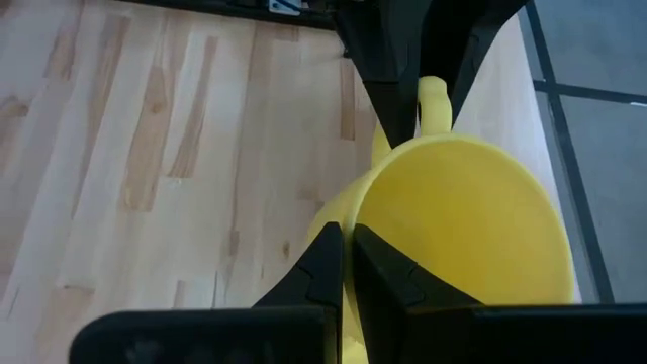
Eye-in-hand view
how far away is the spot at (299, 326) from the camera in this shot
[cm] Approximately 3 cm.
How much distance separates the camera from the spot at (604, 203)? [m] Approximately 1.57 m.
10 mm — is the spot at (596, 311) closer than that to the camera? No.
